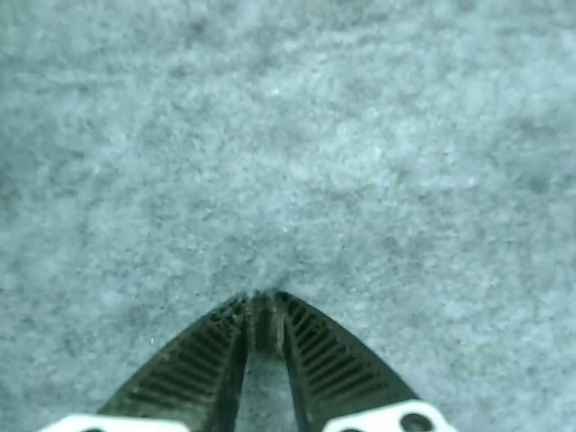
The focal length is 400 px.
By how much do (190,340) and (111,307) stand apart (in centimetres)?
3.7

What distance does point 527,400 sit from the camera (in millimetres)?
117

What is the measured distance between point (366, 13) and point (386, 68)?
1.6 cm

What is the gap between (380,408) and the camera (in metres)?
0.077

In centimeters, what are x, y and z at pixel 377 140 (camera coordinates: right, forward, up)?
(2.2, 11.2, 2.1)

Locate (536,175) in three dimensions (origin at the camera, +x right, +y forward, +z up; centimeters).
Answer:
(6.5, 11.1, 1.1)

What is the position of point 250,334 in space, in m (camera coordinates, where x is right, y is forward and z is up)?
(-0.013, 0.106, -0.031)

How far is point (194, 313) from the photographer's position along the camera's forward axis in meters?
0.118

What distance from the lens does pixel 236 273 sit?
0.380ft

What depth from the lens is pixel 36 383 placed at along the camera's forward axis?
4.82 inches

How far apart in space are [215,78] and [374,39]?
0.148 feet

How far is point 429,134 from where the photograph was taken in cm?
11.1

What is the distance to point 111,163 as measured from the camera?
0.382 ft

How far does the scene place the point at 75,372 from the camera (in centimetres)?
12.1

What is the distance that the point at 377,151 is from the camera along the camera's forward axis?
0.112 metres

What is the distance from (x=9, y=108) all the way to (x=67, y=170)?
25 mm

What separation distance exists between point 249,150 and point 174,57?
3.3 cm

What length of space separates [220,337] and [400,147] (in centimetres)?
6.8
